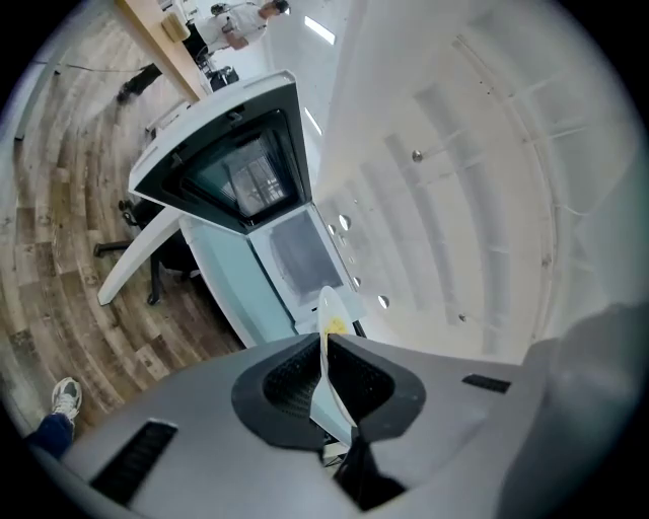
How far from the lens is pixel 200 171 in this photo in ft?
0.563

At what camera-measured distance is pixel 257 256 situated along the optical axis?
0.512 meters

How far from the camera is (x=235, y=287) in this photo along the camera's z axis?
1.054 ft

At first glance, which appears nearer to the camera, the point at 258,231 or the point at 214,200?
the point at 214,200

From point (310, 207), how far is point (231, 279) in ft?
1.041

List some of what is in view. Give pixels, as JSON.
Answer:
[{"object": "plate", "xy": [330, 310]}]

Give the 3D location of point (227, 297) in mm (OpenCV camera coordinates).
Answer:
(-212, 83, 298)

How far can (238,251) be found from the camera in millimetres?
411

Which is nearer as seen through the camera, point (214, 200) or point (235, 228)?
point (214, 200)

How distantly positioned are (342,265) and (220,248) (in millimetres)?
360

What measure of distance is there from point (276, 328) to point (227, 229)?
0.310m

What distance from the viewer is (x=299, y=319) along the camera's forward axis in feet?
1.682

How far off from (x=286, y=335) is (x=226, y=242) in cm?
31.9

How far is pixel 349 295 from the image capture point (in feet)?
1.689

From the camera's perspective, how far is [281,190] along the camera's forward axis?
0.352 meters

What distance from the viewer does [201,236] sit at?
0.901 ft

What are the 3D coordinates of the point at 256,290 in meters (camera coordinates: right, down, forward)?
(-0.196, 0.089, 0.412)
